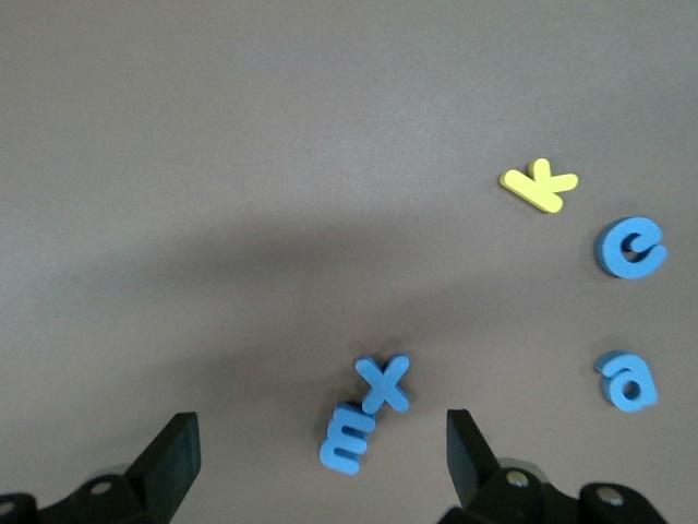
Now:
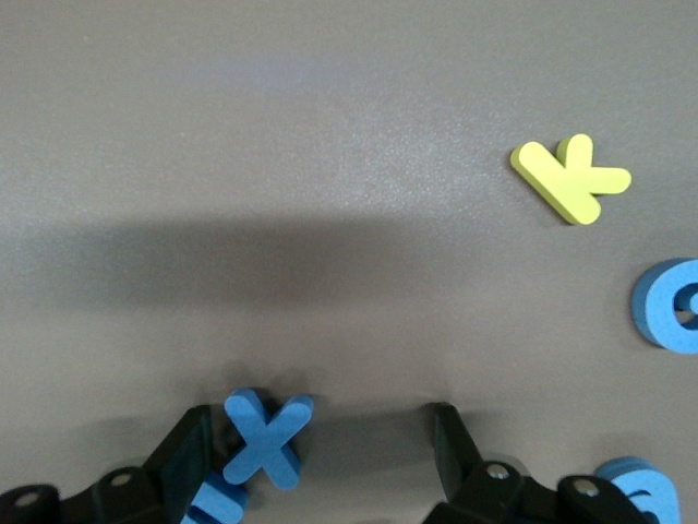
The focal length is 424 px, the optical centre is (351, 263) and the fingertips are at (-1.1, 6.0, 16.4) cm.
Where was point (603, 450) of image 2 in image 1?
[596, 349]
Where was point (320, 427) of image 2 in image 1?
[414, 370]
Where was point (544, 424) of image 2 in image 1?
[552, 340]
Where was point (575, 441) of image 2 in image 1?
[576, 347]
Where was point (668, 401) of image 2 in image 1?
[632, 310]
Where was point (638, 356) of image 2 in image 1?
[607, 286]
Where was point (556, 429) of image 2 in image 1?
[561, 342]
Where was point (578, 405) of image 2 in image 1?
[572, 324]
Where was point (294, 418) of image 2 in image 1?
[399, 366]
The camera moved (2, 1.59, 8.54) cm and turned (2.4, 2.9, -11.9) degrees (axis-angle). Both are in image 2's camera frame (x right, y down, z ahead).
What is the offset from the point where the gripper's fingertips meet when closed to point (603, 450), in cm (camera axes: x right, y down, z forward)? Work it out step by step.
Same point in image 1: (596, 349)
Lens distortion: small
Corrected for the turn = (596, 349) rotated by (-2.4, -2.9, 11.9) degrees = (547, 411)
Shift in x = 547 - 603 = -56 px
Pixels from centre = 547 - 351 = 196 px
Depth = (focal length · move right - pixels from centre · move ahead) / shift = (424 · 2 - 196 · 8.54) / (-56) = (848 - 1673.84) / (-56) = -825.84 / (-56) = 14.7 cm
Right of the camera ≈ 8.9 cm
Down from the camera ≈ 6.6 cm
Offset = (right, down, depth) - fingertips = (8.9, 6.6, 14.7) - (-1.1, 6.0, 16.4) = (10.0, 0.6, -1.7) cm
Would closing now pinch that exact spot? no
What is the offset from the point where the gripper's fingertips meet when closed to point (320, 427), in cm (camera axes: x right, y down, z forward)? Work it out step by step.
Same point in image 1: (414, 370)
Lens distortion: small
Corrected for the turn = (414, 370) rotated by (-2.4, -2.9, 11.9) degrees = (368, 397)
Shift in x = 368 - 320 = 48 px
Pixels from centre = 368 - 351 = 17 px
Depth = (focal length · move right - pixels from centre · move ahead) / shift = (424 · 2 - 17 · 8.54) / 48 = (848 - 145.18) / 48 = 702.82 / 48 = 14.6 cm
Right of the camera = (x - centre x) · depth / focal length = (320 - 351) · 14.6 / 424 = -1.1 cm
Down from the camera = (y - centre y) · depth / focal length = (427 - 263) · 14.6 / 424 = 5.6 cm
Offset = (right, down, depth) - fingertips = (-1.1, 5.6, 14.6) - (-1.1, 6.0, 16.4) = (0.0, -0.4, -1.8) cm
Would closing now pinch that exact spot? yes
